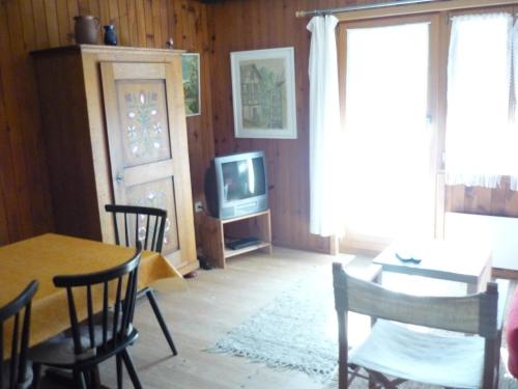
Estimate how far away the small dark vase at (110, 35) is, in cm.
343.9
